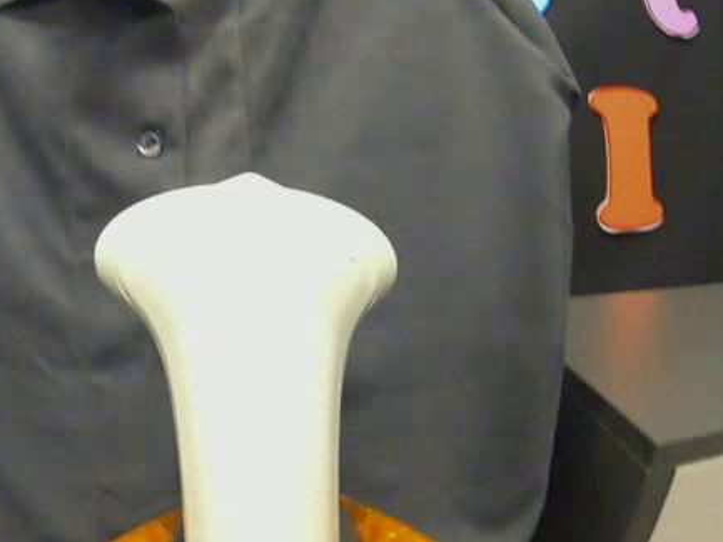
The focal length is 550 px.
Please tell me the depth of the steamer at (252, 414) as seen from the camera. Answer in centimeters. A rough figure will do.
roughly 12 cm
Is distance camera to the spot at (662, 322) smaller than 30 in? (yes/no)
yes
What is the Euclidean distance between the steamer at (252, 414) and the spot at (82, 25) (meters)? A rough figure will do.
roughly 0.29 m
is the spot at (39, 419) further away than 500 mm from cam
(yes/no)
no
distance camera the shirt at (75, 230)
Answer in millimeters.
roughly 274 mm
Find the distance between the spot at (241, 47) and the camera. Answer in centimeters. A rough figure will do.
roughly 28 cm
